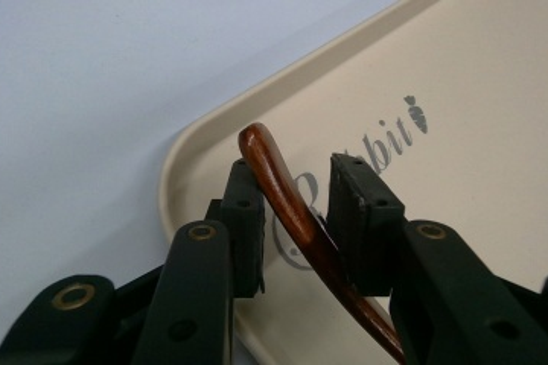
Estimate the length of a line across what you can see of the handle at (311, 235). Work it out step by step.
True span: about 6.9 cm
Edge pixels: (245, 130), (381, 346)
Span in the image = sqrt((381 - 245)^2 + (346 - 130)^2) = 255 px
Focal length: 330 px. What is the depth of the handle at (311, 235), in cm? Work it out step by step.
Distance = focal length * true span / span in the image = 330 * 6.9 / 255 = 8.9 cm
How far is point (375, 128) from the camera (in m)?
0.15
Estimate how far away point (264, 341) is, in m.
0.10
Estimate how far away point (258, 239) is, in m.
0.08
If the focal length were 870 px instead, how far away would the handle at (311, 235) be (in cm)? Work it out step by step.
Distance = focal length * true span / span in the image = 870 * 6.9 / 255 = 23.5 cm
